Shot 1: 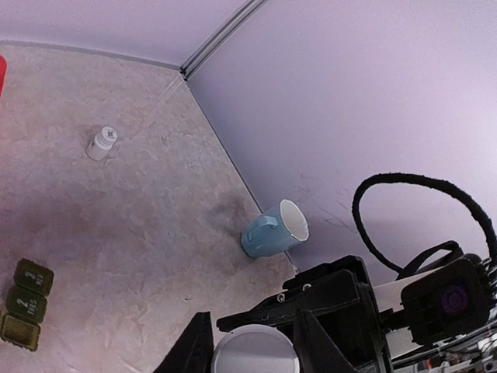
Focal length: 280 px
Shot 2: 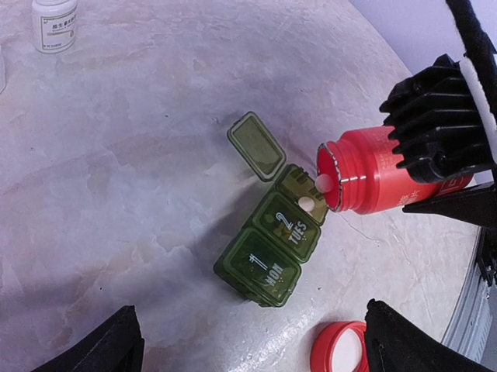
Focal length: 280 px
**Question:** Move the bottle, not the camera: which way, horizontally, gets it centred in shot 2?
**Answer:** left

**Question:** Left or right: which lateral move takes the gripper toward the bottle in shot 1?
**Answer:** left

